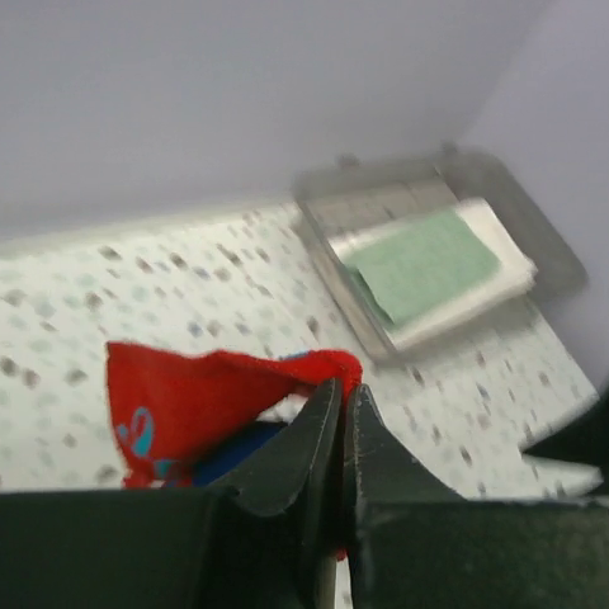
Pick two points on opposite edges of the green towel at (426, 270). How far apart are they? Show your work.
Actual size ≈ 13.1 cm
Edge pixels: (403, 228), (443, 302)
Size in the image = √((443 − 403)² + (302 − 228)²) = 84 px
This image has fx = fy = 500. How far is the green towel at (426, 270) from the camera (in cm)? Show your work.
Depth = focal length × actual size / size in the image = 500 × 13.1 / 84 = 78.0 cm
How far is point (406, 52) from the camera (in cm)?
64.7
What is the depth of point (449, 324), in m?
0.725
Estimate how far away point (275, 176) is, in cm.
71.9
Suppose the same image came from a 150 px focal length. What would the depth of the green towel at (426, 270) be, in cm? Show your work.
Depth = focal length × actual size / size in the image = 150 × 13.1 / 84 = 23.4 cm
